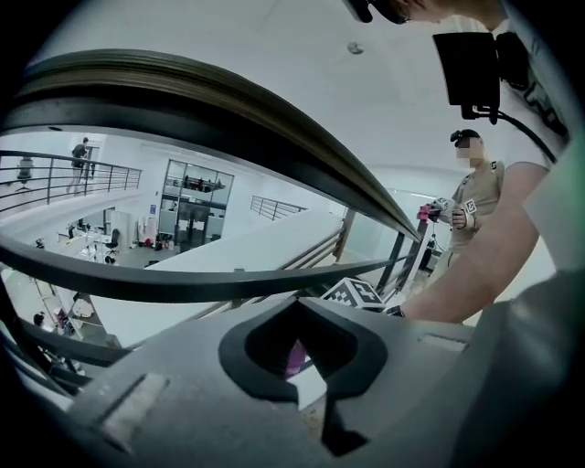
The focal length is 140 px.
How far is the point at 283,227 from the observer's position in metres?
2.019

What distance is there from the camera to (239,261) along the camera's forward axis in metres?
1.772

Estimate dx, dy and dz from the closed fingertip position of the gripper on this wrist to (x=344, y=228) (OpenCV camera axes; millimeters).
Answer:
(1034, -72, 2652)

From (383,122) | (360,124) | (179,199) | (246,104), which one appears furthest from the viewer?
(179,199)

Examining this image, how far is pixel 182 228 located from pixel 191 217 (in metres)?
0.756

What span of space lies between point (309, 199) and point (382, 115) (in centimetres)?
282.7

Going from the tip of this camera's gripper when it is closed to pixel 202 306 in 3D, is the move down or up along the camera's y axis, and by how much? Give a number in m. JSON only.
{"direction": "down", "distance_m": 1.029}

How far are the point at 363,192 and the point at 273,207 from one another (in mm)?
5319

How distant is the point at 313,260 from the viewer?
8.157ft

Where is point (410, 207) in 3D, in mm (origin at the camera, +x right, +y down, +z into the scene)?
(3217, -629, 3102)

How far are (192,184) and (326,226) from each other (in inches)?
270.85

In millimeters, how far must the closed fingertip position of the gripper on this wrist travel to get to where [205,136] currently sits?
184

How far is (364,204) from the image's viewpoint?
282 mm

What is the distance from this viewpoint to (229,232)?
7269 millimetres

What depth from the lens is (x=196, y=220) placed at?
631.1 cm

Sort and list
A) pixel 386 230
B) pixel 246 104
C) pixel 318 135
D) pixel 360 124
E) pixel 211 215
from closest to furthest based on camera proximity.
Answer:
pixel 246 104
pixel 318 135
pixel 360 124
pixel 386 230
pixel 211 215

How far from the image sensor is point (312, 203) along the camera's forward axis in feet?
13.043

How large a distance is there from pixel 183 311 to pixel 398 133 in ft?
14.639

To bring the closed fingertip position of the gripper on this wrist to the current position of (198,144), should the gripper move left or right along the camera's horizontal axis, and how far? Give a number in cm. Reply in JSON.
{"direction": "left", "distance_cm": 11.2}

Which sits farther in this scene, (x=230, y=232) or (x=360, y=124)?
(x=230, y=232)

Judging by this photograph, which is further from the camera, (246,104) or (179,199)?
(179,199)

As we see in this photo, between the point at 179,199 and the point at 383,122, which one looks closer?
the point at 383,122

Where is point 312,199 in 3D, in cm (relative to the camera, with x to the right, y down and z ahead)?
(53.8, -89.2, 399.0)

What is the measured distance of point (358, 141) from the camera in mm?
2487

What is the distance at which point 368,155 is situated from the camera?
2.327 metres

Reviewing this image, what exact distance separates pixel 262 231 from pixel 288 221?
16.43 inches

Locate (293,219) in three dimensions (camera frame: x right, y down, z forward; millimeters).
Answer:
(0, -153, 2086)
